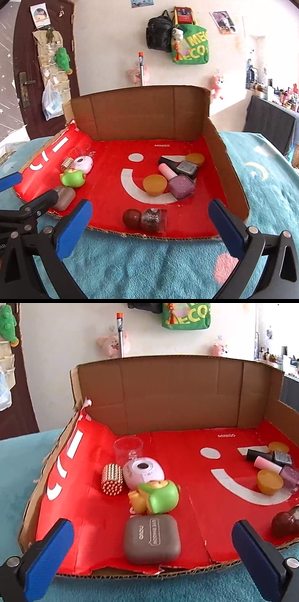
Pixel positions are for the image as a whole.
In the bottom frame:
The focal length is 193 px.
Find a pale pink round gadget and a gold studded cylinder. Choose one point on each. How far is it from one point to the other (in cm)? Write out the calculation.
Pale pink round gadget: pixel (142, 469), depth ≈ 22.1 cm
Gold studded cylinder: pixel (112, 479), depth ≈ 21.2 cm
Difference in the image plane ≈ 3.5 cm
Depth difference = 22.1 - 21.2 = 0.9 cm
Total distance = √(difference in the image plane² + depth difference²) = √(3.5² + 0.9²) = 3.6 cm
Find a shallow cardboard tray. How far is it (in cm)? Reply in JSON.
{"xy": [175, 391], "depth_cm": 30.4}
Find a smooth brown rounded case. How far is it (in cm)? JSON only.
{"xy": [152, 540], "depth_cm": 15.2}
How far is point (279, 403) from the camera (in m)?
0.287
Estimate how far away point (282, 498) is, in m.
0.204
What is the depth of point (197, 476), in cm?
24.5
